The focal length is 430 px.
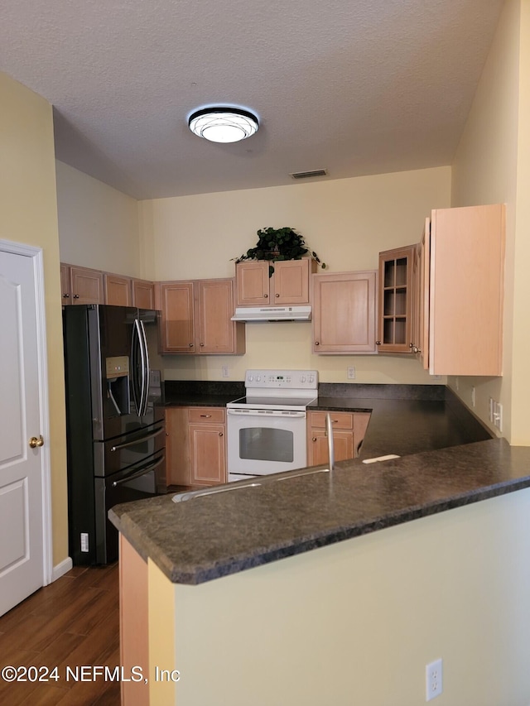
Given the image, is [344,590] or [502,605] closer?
[344,590]

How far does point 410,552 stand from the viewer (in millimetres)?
1239

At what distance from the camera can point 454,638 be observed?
4.45 feet

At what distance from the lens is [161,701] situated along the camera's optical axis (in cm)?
98

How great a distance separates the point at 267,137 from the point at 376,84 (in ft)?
2.93

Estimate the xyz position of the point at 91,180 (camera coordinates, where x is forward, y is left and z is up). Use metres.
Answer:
(3.87, 1.56, 1.55)

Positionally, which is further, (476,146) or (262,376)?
(262,376)

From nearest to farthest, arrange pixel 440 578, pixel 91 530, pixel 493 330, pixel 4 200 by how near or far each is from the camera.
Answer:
pixel 440 578 → pixel 493 330 → pixel 4 200 → pixel 91 530

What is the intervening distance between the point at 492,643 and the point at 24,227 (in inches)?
116

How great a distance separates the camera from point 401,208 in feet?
13.0

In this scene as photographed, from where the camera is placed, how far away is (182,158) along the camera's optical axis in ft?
11.4

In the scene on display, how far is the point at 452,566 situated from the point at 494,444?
654 millimetres

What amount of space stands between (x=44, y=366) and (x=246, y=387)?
2.15 metres

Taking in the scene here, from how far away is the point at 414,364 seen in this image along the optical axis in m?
3.99

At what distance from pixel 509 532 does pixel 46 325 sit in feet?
8.56

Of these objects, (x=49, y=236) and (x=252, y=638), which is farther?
(x=49, y=236)

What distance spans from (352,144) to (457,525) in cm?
288

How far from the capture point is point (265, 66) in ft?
7.48

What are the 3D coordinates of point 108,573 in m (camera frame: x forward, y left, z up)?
(2.79, 1.01, -1.43)

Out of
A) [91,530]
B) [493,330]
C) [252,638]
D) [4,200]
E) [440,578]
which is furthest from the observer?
[91,530]

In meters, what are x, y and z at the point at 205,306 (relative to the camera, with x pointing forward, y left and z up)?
(4.28, 0.59, 0.46)

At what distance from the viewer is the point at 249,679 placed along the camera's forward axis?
1.01 m

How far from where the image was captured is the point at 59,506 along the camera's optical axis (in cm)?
278
